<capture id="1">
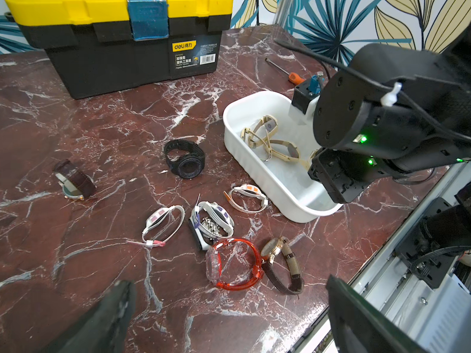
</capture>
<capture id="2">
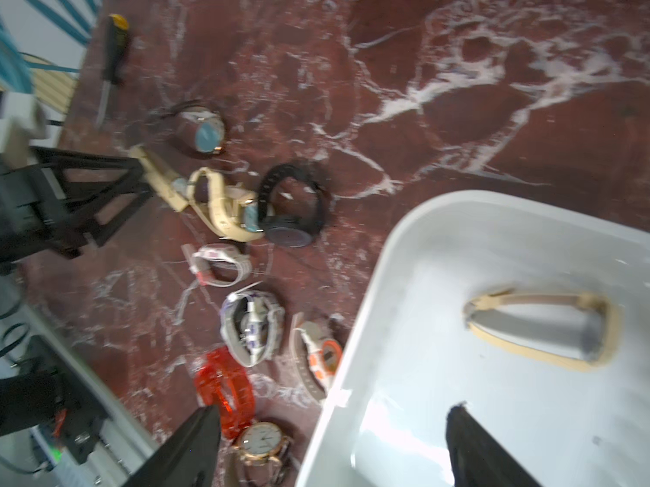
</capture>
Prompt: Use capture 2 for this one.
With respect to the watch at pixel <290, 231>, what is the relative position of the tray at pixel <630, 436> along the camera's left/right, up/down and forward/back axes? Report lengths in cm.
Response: right by 20.8, then down by 11.8, then back by 7.6

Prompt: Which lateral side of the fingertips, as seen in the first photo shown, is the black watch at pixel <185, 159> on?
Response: left

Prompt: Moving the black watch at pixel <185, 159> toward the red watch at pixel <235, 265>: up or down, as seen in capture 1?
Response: down

